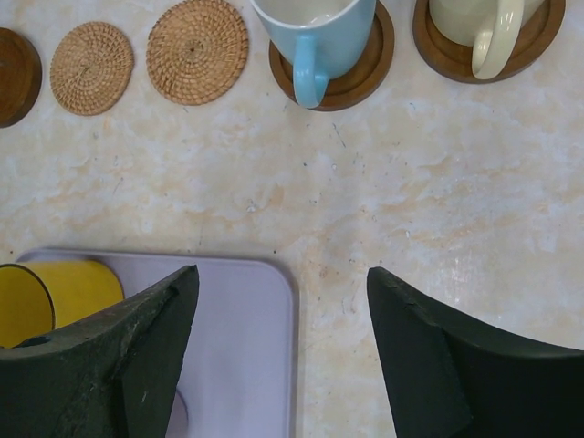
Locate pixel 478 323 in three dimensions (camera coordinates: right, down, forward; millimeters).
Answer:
(45, 25, 86)

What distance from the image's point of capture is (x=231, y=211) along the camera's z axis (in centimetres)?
33.2

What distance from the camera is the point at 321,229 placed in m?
0.313

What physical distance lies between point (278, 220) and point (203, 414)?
7.58 inches

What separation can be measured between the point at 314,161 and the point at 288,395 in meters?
0.204

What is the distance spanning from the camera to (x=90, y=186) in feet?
1.205

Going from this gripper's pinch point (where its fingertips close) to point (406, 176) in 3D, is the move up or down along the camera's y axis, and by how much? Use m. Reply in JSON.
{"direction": "up", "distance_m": 0.058}

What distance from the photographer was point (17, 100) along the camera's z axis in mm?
381

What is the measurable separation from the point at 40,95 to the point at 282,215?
1.001 feet

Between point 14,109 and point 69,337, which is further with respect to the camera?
point 14,109

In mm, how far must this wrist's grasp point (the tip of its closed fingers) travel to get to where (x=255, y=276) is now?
177

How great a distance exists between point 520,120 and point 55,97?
0.452 metres

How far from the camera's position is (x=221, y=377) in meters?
0.325

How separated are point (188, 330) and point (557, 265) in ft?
0.911

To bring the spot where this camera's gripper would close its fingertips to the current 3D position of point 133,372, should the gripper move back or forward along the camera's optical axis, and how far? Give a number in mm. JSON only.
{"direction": "back", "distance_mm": 63}

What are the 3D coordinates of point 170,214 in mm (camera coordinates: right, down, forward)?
(-118, -7, 346)

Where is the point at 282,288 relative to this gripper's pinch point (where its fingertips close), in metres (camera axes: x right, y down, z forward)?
(-0.005, 0.039, 0.166)

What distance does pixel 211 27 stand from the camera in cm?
33.9

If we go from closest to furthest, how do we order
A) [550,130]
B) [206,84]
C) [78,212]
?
[550,130] → [206,84] → [78,212]

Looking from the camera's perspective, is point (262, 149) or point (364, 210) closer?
point (364, 210)

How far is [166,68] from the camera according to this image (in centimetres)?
34.8

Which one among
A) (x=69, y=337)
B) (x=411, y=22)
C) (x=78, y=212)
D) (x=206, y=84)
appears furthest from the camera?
(x=78, y=212)

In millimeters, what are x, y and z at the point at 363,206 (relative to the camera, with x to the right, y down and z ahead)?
(61, -13, 305)

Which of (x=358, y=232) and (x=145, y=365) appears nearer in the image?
(x=145, y=365)

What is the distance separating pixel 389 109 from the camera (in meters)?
0.304

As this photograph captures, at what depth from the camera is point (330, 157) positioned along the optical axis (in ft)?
1.028

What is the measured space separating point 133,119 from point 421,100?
275 mm
